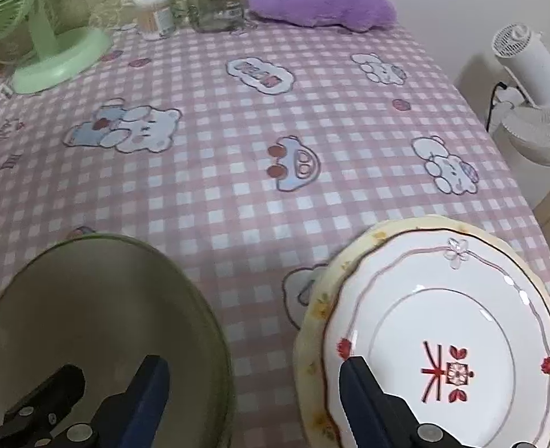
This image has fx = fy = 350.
Which is at less depth: point (546, 224) or point (323, 234)?

Should be point (323, 234).

Which is at less depth: point (158, 11) or point (478, 338)?

Should be point (478, 338).

Which is at less depth: point (277, 44) or point (157, 102)?

Should be point (157, 102).

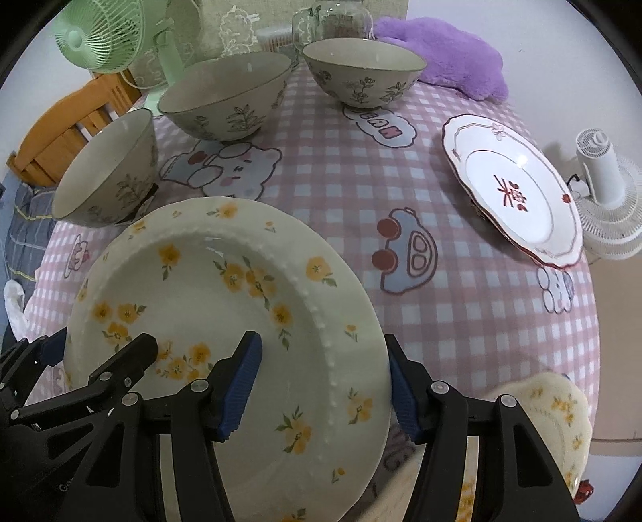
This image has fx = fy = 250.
Which is at less depth: point (394, 225) or point (149, 380)?

Should be point (149, 380).

Which is at less depth: point (423, 141) or point (498, 373)?

Should be point (498, 373).

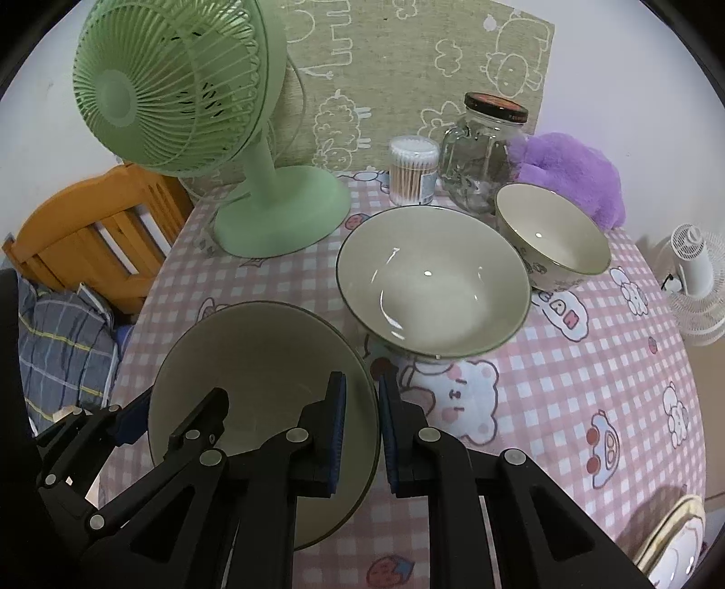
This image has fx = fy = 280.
Which is at less depth: point (133, 263) or point (354, 463)?

Should be point (354, 463).

Which is at less depth: point (360, 296) or point (284, 153)?

Should be point (360, 296).

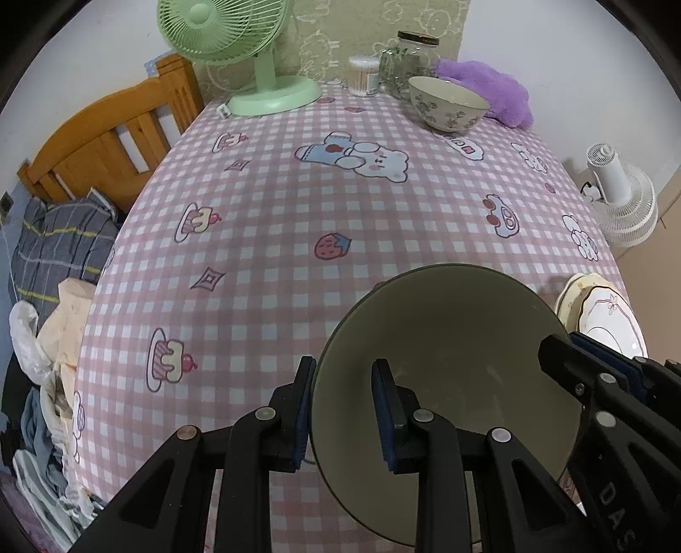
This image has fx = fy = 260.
Which is at less depth: point (443, 280) or point (267, 106)?

Should be point (443, 280).

Which is at less depth: point (287, 195) or point (342, 494)?

Should be point (342, 494).

